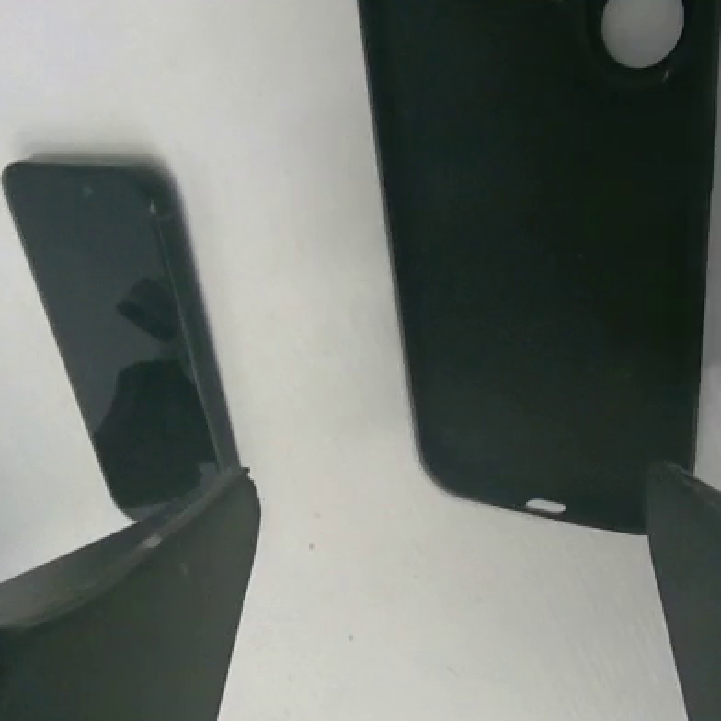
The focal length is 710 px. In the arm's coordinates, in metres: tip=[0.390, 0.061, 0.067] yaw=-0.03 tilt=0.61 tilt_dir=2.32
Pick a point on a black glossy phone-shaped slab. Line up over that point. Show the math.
Black glossy phone-shaped slab: at (116, 359)
Going straight down, the gripper lands at: (533, 389)
Offset right in the picture ≈ -0.157 m
Offset up in the picture ≈ -0.020 m, after correcting for the viewing angle (in raw pixels, the point is above the landing spot)
Picture right, in the arm's axes = (cos(yaw), sin(yaw)) = (cos(-0.03), sin(-0.03)) = (1.000, -0.030)
Picture up, in the arm's axes = (-sin(yaw), cos(yaw)) = (0.030, 1.000)
Move = offset right · picture right + offset up · picture up = -0.157 · (1.000, -0.030) + (-0.020) · (0.030, 1.000) = (-0.158, -0.015) m
Target = tip + move = (0.390, 0.061) + (-0.158, -0.015) = (0.232, 0.046) m
Distance to move = √((-0.158)² + (-0.015)²) = 0.159 m
Lined up already (within 0.02 m)? 0.159 ≥ 0.02, so no
